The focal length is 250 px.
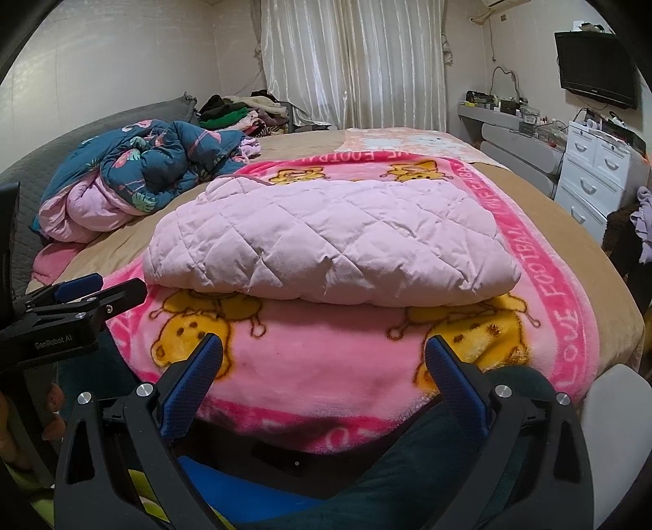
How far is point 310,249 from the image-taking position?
284mm

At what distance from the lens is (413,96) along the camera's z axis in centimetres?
226.1

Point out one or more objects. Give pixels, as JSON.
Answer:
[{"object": "wall television", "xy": [595, 69]}]

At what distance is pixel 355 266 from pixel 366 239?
39 millimetres

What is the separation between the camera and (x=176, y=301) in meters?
0.360

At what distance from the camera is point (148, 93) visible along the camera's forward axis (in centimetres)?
137.1

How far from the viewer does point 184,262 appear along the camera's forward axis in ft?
1.063

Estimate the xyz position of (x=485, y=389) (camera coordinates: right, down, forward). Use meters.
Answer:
(0.057, 0.043, 0.067)

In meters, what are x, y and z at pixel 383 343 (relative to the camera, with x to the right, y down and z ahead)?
(0.068, 0.087, 0.272)

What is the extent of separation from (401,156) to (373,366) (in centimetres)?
77.9

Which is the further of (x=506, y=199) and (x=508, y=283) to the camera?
(x=506, y=199)

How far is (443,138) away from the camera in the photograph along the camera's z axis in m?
1.305

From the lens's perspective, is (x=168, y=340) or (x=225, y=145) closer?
(x=168, y=340)

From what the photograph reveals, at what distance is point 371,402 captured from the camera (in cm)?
23.7

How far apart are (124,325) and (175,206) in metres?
0.643

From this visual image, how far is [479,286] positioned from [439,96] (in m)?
3.016

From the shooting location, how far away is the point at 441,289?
0.819 ft

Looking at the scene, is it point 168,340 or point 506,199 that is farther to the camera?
point 506,199
